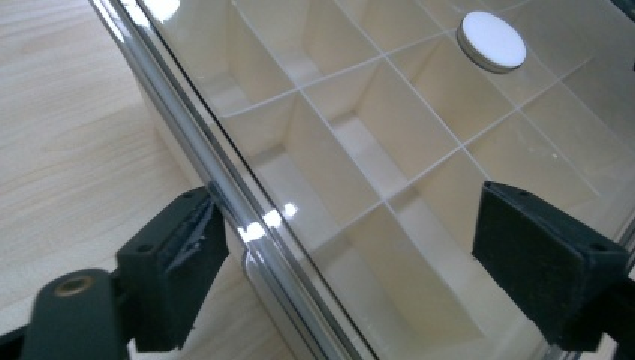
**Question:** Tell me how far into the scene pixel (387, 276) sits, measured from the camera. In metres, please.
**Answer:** around 0.158 metres

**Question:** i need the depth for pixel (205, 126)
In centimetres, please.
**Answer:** around 8.8 centimetres

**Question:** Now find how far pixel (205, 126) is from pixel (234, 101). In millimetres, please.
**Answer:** around 106 millimetres

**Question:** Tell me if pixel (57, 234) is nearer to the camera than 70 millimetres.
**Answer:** nope

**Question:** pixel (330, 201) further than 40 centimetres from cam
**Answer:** nope

